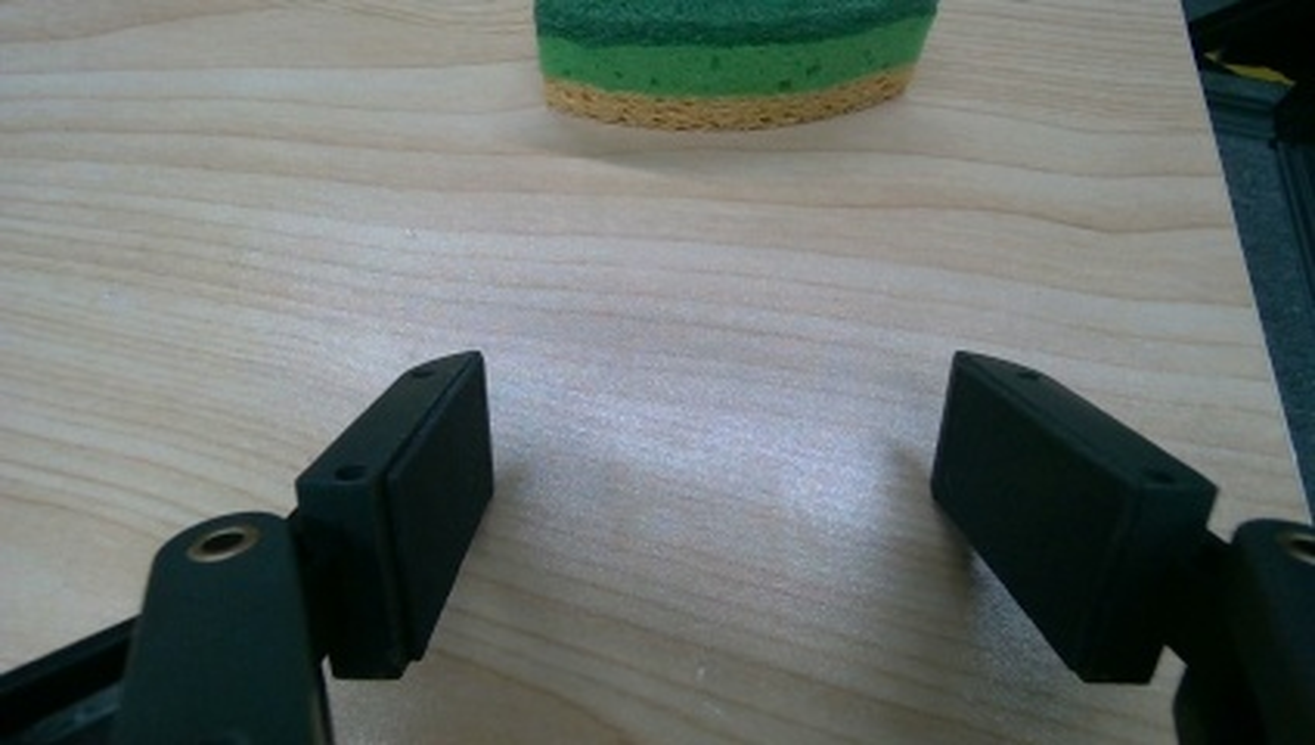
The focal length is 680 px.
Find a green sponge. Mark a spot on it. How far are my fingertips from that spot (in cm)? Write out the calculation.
Where the fingertips would meet: at (709, 424), depth ≈ 11.2 cm
Green sponge: at (736, 57), depth ≈ 12.7 cm
Forward = object depth - fingertip depth = 12.7 - 11.2 = 1.5 cm
Right of the fingertips ≈ 0.7 cm
Down from the fingertips ≈ -6.8 cm
Total distance = √(forward² + right² + down²) = √(1.5² + 0.7² + (-6.8)²) = 7.0 cm
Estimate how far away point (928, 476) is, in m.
0.11
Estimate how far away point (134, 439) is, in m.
0.11
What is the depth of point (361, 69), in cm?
15.3
